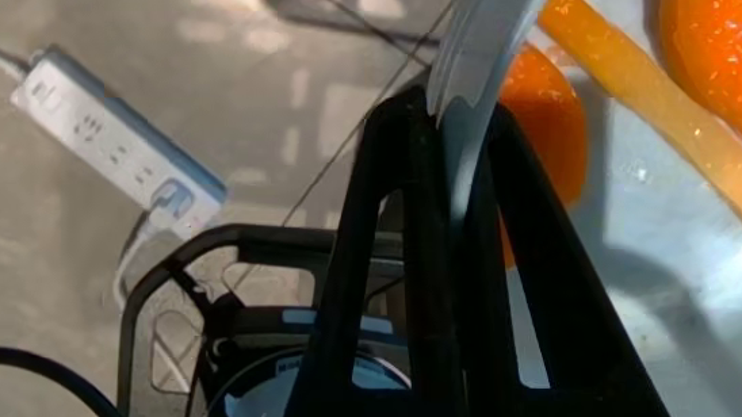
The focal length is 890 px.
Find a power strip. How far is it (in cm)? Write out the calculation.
Position in the image: (96, 126)
Endpoints: (29, 69), (212, 221)
Span in the image = sqrt((212 - 29)^2 + (221 - 69)^2) = 238 px
Physical span: about 21.2 cm
Distance = focal length * physical span / span in the image = 890 * 21.2 / 238 = 79.3 cm
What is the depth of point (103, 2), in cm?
78.3
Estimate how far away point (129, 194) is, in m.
0.823
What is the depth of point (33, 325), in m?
0.921
